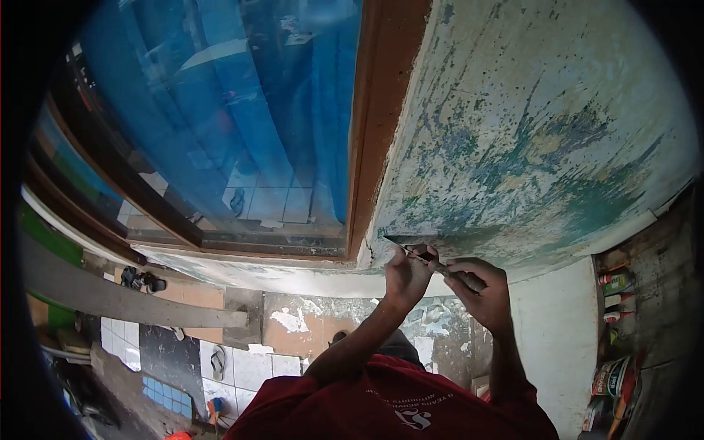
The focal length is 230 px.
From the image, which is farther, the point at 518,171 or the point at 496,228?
the point at 496,228

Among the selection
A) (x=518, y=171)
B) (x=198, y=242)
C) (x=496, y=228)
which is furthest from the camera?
(x=198, y=242)

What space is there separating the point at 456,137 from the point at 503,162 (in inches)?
2.97

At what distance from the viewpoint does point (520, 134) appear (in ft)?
0.552

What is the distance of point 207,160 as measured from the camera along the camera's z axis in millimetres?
1643

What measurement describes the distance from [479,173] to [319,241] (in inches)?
18.76

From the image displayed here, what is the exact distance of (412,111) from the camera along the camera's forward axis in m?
0.163

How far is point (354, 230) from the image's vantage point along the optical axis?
435mm

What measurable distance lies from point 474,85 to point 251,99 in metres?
1.849

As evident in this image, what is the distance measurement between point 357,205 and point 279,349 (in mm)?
1359

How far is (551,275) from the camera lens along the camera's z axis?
3.117 feet

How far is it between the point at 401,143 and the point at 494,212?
0.220 metres

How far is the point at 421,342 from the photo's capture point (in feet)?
4.395

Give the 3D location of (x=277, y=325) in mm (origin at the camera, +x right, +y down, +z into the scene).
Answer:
(-577, 648, 1313)

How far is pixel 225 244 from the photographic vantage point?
1.954 feet

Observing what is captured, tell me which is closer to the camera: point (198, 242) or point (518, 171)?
point (518, 171)

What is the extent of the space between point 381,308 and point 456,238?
7.98 inches

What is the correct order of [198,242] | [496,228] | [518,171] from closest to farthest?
[518,171] < [496,228] < [198,242]

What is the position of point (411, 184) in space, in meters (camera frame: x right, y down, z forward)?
(0.055, -0.051, 0.260)

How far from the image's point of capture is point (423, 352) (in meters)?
1.312

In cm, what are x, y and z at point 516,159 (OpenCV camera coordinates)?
(17.0, -7.7, 20.2)

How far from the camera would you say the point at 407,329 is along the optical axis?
137.3cm
